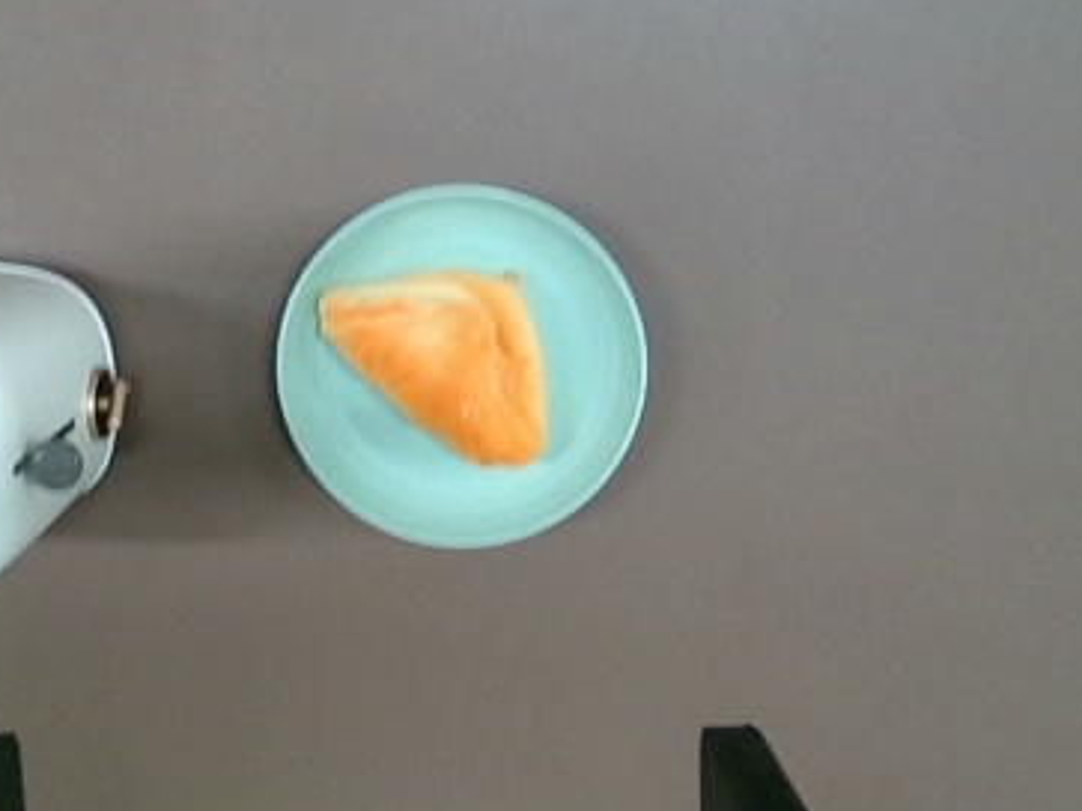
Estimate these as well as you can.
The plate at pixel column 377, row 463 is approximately 0.200 metres in width.
